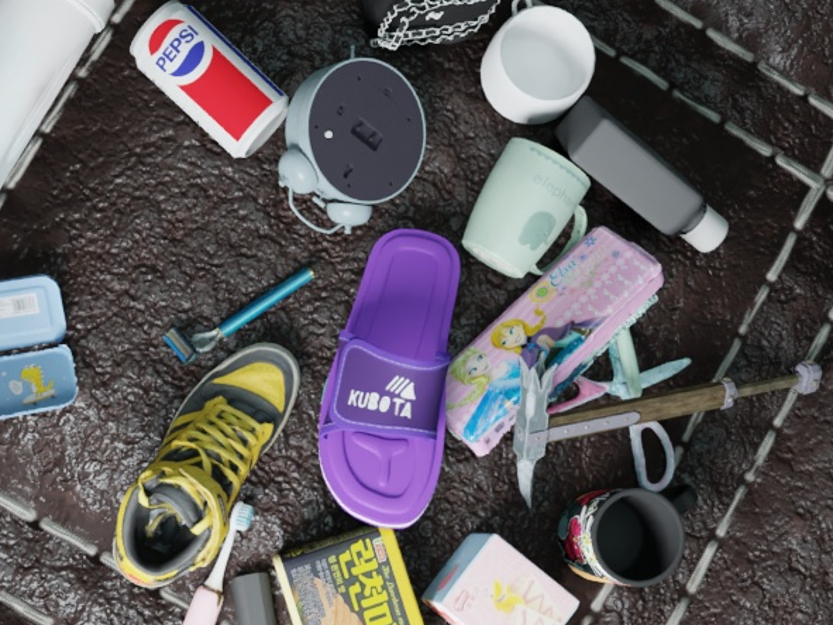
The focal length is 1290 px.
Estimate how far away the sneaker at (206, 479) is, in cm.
106.6
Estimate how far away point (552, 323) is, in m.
1.113
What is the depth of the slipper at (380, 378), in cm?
108.1
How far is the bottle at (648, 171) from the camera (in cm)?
115.6
